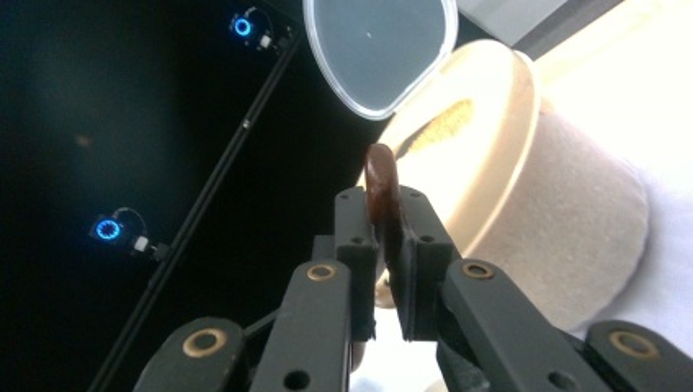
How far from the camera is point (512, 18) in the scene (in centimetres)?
176.3

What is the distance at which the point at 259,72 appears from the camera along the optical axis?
1381 mm

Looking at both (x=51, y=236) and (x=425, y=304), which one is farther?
(x=51, y=236)

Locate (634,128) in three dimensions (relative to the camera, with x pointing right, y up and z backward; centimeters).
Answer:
(22.7, 5.3, -27.7)

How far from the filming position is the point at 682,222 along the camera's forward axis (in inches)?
8.52

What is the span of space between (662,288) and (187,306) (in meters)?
1.175

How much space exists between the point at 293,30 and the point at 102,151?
85.0 cm

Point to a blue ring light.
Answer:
(105,229)

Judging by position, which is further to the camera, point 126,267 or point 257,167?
point 257,167

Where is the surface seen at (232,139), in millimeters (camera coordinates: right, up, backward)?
(-406, 200, -1275)

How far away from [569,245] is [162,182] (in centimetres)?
120.7

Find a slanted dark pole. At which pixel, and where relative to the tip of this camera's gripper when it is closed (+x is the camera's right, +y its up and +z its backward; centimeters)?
(213, 182), offset (-46.3, 5.2, -110.3)

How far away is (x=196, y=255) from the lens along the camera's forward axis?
115.3 centimetres

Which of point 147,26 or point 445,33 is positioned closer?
point 445,33

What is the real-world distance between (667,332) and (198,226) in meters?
1.180

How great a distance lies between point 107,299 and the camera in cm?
104.0

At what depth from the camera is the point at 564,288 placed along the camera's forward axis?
0.673ft

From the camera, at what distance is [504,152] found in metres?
0.174

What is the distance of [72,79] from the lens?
1117 millimetres
